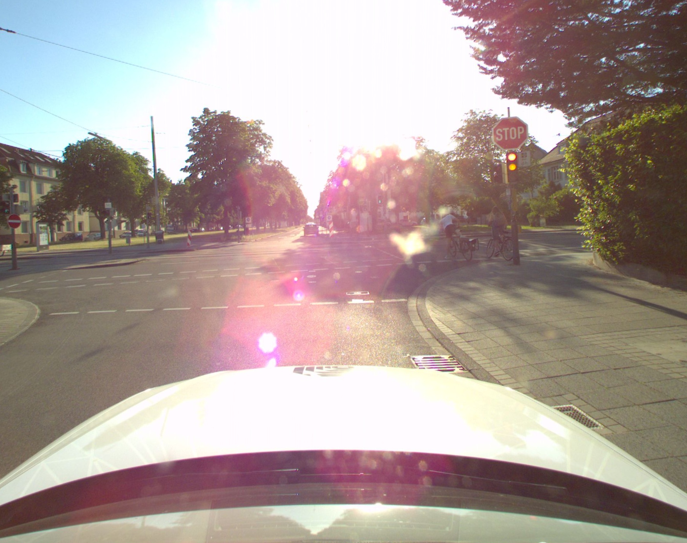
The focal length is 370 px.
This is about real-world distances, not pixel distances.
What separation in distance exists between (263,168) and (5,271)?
109 ft

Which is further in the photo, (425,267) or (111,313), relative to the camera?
(425,267)

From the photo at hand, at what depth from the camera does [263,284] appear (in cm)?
965

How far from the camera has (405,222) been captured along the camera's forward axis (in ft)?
212

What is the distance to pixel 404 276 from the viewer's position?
10197mm

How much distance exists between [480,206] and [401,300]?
55.6 meters

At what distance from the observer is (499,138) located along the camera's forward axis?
33.7 feet

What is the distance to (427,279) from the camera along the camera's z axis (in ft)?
32.0

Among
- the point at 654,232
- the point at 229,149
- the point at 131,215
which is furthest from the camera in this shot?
the point at 131,215

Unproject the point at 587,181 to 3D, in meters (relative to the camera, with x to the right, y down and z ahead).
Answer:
(5.40, -2.01, 8.54)

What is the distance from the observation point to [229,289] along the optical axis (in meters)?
8.90

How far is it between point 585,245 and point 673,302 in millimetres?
3959

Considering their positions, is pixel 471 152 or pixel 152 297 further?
pixel 471 152

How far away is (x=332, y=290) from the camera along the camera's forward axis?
331 inches

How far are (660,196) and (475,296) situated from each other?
10.9ft

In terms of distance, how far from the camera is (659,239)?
669cm

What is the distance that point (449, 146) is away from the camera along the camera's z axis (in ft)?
123

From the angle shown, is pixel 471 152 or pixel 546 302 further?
pixel 471 152

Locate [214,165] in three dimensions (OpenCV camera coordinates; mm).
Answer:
(-13029, -10530, 35757)

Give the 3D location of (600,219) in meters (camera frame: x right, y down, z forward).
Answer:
(5.41, -1.11, 8.23)

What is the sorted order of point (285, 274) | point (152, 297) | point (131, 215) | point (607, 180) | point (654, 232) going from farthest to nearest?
point (131, 215) → point (285, 274) → point (152, 297) → point (607, 180) → point (654, 232)

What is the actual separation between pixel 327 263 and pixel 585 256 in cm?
783

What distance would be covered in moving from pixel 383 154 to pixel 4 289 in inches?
1125
